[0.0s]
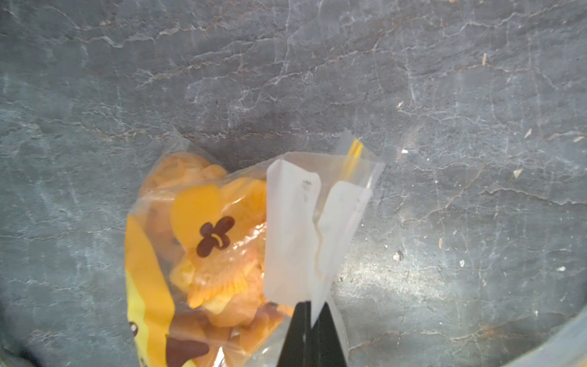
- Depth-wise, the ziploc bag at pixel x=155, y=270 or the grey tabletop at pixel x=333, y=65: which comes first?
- The ziploc bag
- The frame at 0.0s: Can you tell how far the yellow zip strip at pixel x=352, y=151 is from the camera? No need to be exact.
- Approximately 153 millimetres
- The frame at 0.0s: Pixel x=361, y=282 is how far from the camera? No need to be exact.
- Approximately 169 millimetres
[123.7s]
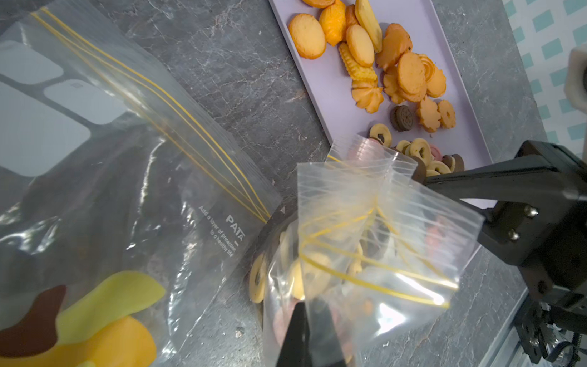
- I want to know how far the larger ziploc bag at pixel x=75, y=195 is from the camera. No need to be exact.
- Approximately 105 millimetres
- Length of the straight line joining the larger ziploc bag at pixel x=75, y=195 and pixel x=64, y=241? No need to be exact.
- Approximately 17 millimetres
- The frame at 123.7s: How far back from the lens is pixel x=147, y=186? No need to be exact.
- Approximately 127 millimetres
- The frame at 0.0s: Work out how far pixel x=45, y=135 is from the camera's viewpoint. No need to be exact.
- Approximately 167 millimetres
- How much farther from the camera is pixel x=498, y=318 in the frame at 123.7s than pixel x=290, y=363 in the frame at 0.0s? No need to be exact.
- 263 millimetres
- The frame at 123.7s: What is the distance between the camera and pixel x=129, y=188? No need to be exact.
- Approximately 120 millimetres
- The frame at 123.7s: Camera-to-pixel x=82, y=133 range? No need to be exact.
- Approximately 114 millimetres
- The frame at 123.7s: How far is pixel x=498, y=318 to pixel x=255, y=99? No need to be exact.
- Approximately 429 millimetres
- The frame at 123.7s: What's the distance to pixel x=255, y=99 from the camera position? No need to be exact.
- Approximately 217 millimetres
